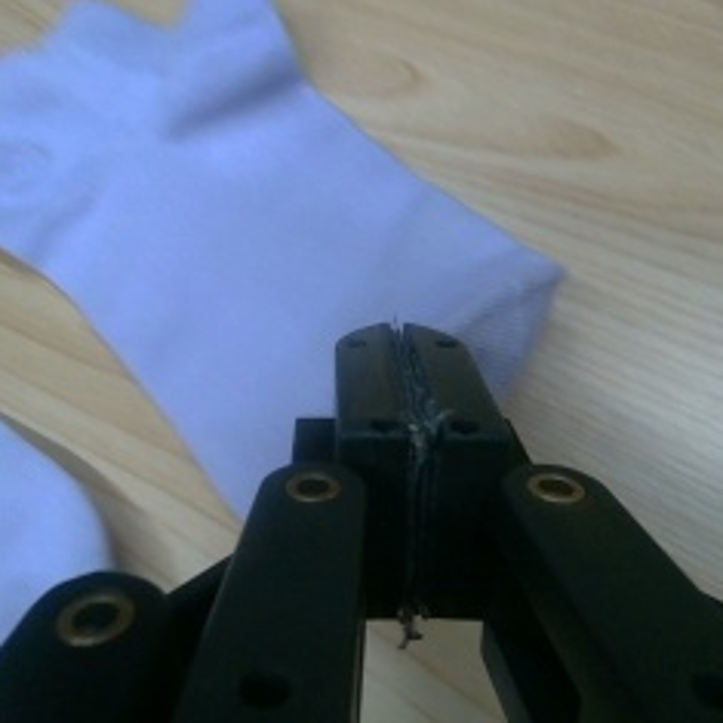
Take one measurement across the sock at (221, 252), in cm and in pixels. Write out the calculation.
True size ≈ 8.1 cm
Edges: (117, 351), (355, 128)
Apparent size = √((355 - 117)² + (351 - 128)²) = 326 px
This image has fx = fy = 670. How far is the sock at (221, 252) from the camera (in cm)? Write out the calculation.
Depth = focal length · true size / apparent size = 670 · 8.1 / 326 = 16.6 cm
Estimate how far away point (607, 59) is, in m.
0.17
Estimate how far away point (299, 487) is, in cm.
7.4
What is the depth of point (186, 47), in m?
0.17
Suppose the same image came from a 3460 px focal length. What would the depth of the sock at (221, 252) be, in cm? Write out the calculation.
Depth = focal length · true size / apparent size = 3460 · 8.1 / 326 = 86.0 cm
